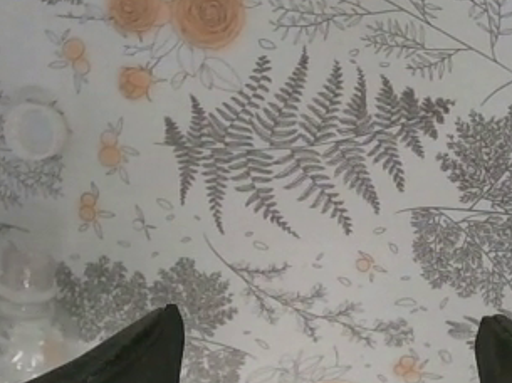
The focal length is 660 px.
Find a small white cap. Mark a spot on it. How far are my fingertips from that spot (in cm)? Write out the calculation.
Where the fingertips would meet: pixel (327, 326), depth ~ 14.9 cm
Small white cap: pixel (36, 130), depth ~ 36.9 cm
Forward = object depth - fingertip depth = 36.9 - 14.9 = 22.0 cm
Right of the fingertips ~ -16.6 cm
Down from the fingertips ~ -8.1 cm
Straight-line distance = sqrt(forward**2 + right**2 + down**2) = sqrt(22.0**2 + (-16.6)**2 + (-8.1)**2) = 28.7 cm
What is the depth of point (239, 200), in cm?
37.0
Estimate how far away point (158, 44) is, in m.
0.356
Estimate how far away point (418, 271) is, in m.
0.365
